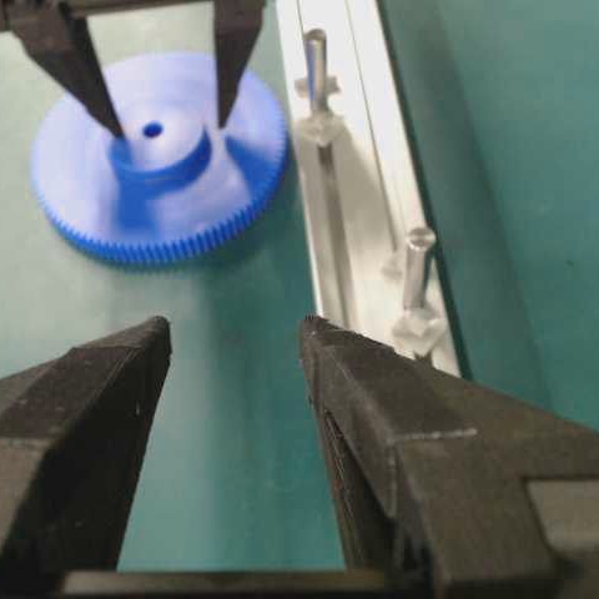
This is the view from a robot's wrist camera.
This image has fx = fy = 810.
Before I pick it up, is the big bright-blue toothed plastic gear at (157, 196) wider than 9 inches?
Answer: no
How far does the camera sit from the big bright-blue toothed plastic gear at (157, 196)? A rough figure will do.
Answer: ~43 centimeters
